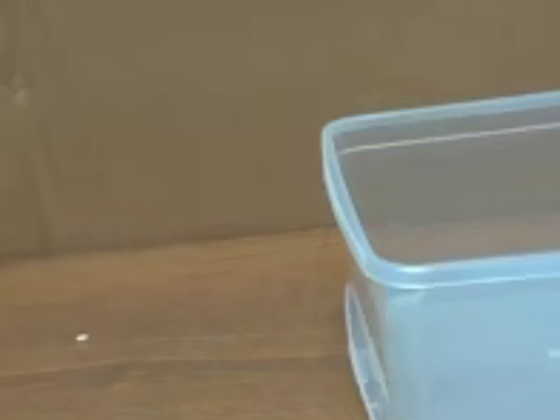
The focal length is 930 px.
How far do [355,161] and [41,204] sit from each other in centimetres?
24.6

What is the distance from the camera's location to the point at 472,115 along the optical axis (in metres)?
0.485

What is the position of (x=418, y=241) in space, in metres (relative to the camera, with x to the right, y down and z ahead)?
(0.072, 0.018, 0.511)

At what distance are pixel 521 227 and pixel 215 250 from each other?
0.202 metres

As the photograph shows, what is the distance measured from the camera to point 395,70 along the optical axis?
0.598m

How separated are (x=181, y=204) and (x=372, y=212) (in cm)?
17.3

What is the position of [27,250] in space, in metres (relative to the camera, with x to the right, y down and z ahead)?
(-0.179, 0.028, 0.640)

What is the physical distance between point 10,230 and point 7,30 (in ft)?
0.461

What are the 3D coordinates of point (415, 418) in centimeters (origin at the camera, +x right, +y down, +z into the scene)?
(5.2, 8.2, 37.0)

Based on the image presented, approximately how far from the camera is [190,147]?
0.614 meters

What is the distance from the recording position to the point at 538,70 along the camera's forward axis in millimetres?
602

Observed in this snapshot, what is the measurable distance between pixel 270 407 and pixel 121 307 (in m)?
0.149

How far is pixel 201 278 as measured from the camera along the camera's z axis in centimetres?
58.6

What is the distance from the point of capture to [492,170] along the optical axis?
19.59 inches

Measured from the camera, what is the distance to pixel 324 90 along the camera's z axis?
60.1 cm

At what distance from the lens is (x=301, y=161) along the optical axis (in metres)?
0.621

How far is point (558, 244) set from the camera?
1.708 feet
